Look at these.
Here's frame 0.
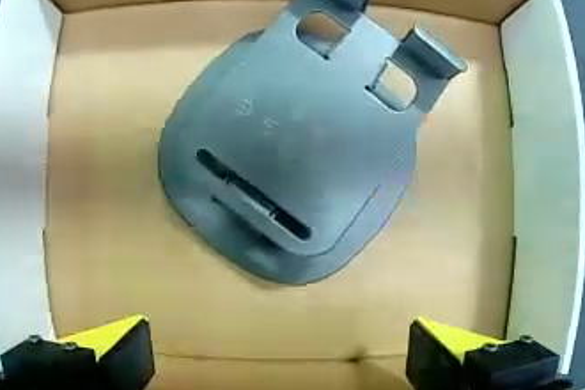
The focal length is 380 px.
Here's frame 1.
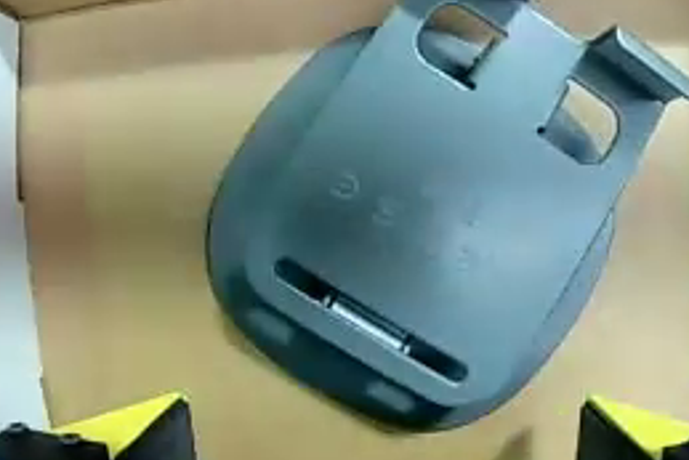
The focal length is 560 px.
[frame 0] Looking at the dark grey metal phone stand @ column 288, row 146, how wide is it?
approximately 8.1 cm
